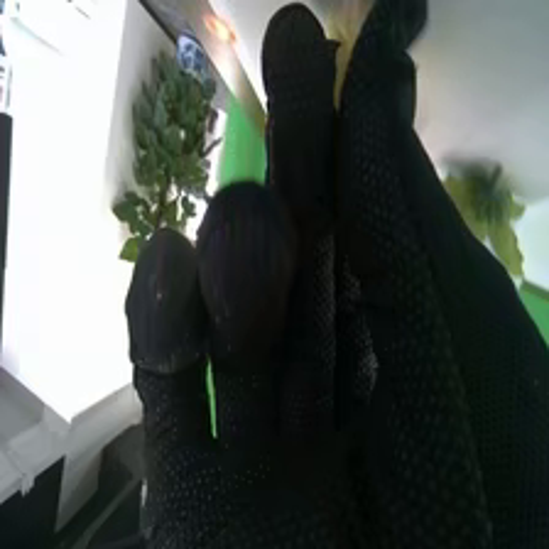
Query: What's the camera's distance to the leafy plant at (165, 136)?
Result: The distance from the camera to the leafy plant at (165, 136) is 261 centimetres.
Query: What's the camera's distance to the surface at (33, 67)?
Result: The distance from the camera to the surface at (33, 67) is 208 centimetres.
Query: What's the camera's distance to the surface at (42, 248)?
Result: The distance from the camera to the surface at (42, 248) is 244 centimetres.
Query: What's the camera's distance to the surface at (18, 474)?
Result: The distance from the camera to the surface at (18, 474) is 241 centimetres.
